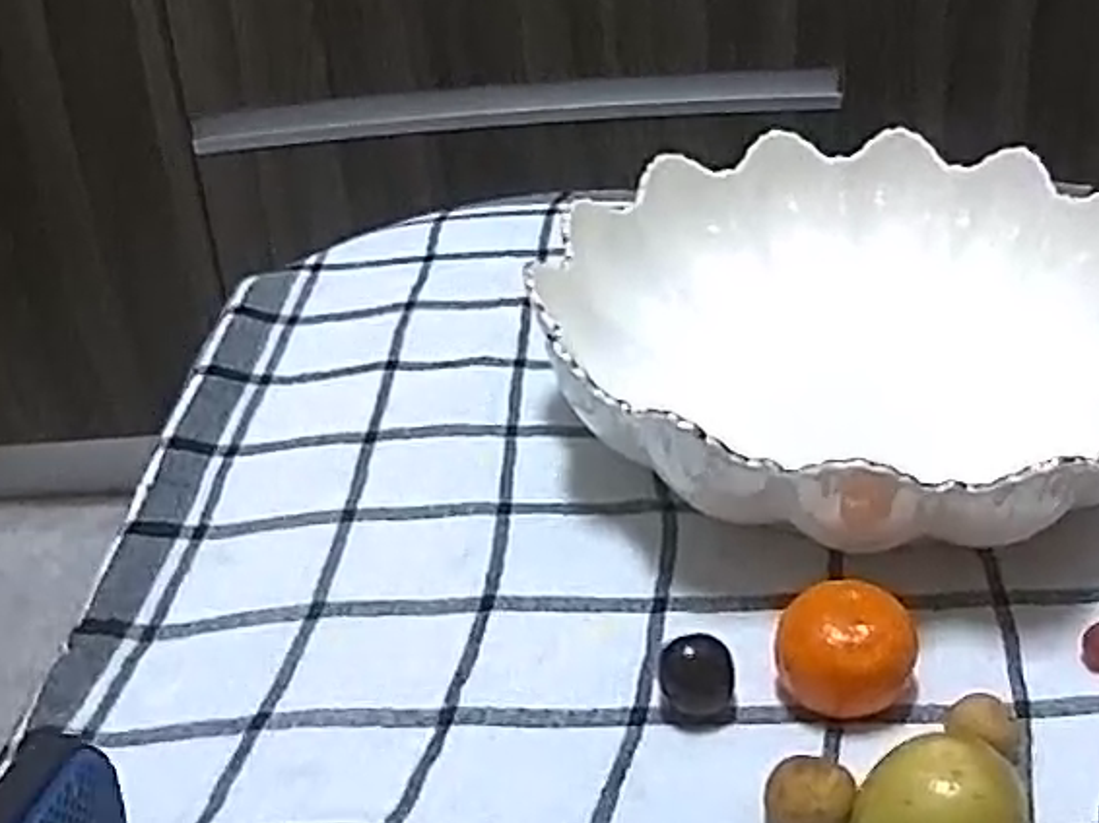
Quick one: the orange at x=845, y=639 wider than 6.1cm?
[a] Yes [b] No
[b] No
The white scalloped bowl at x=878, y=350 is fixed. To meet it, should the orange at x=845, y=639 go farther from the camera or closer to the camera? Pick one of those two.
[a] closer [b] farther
[b] farther
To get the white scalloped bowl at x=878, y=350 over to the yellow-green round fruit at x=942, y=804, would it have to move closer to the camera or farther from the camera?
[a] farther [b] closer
[b] closer
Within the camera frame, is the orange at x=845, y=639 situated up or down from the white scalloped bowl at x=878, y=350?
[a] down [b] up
[a] down
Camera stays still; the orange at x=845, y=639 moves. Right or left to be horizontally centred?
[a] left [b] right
[a] left
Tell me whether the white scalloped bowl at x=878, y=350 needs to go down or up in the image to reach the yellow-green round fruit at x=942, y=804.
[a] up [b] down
[b] down
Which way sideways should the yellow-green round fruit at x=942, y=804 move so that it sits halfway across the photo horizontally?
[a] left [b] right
[a] left
